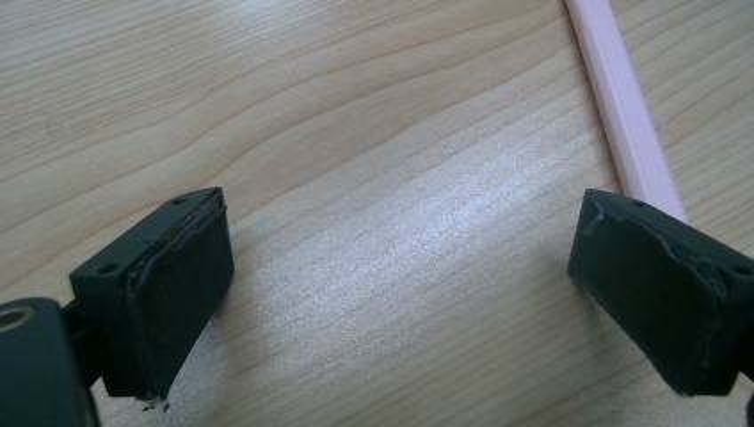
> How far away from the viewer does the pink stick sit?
0.112 m
